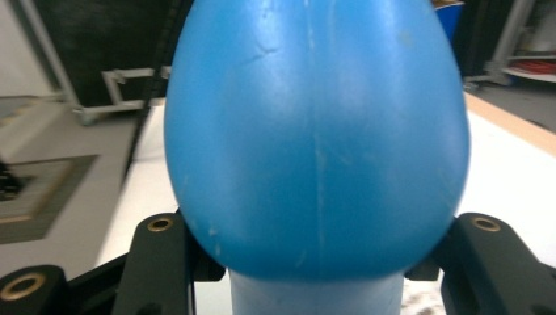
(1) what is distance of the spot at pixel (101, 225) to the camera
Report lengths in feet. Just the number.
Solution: 3.9
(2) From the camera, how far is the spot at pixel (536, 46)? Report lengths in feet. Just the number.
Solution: 7.7
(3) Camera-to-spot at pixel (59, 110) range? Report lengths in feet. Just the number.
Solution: 7.1
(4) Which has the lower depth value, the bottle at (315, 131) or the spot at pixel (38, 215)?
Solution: bottle at (315, 131)
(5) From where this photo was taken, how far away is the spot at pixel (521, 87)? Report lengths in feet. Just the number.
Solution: 7.5
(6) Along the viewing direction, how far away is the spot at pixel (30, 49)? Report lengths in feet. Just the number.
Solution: 6.9
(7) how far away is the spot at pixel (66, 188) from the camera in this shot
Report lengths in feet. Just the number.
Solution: 4.5
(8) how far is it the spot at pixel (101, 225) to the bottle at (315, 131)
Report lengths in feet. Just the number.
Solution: 4.5
